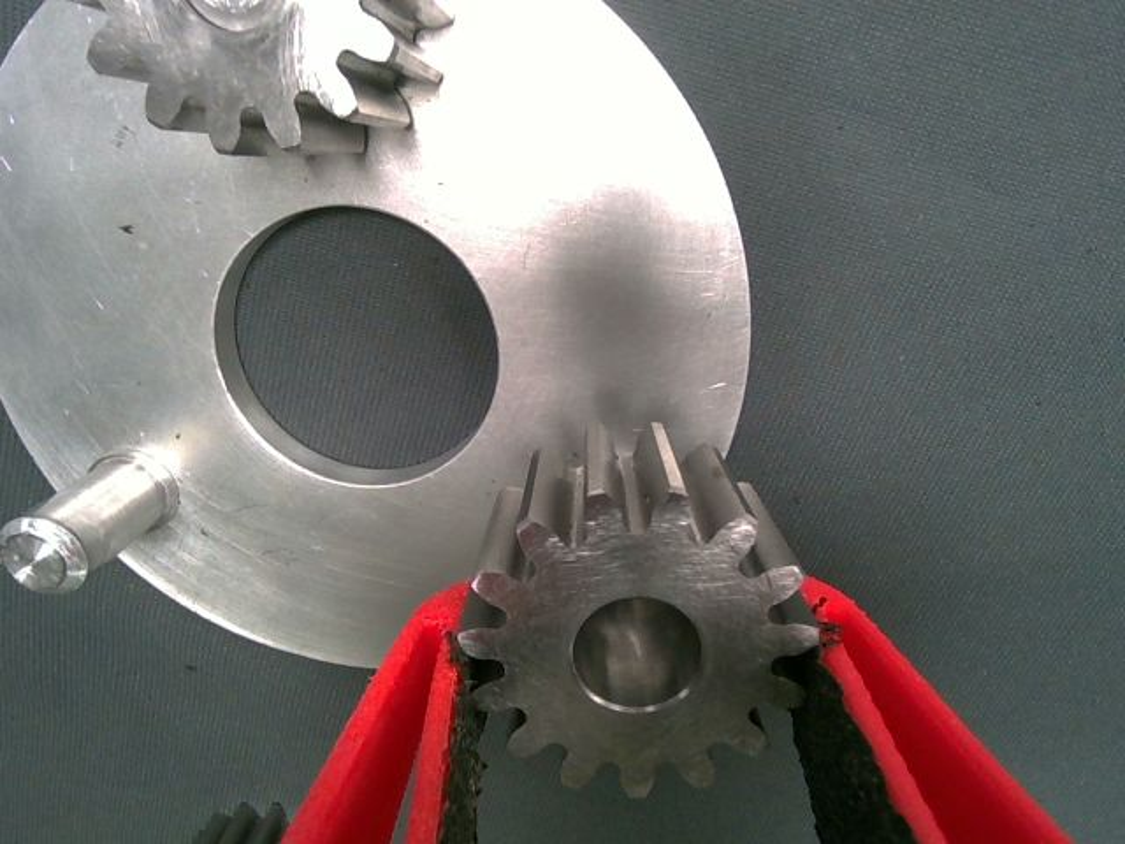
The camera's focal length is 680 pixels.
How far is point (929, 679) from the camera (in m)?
0.15
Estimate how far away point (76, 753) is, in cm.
16.5
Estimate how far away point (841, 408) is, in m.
0.13
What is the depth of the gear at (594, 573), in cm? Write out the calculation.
True size ~ 3.9 cm
Endpoints: (529, 479), (714, 745)
Apparent size = sqrt((714 - 529)**2 + (745 - 479)**2) = 324 px
Distance from the camera = focal length * true size / apparent size = 680 * 3.9 / 324 = 8.2 cm
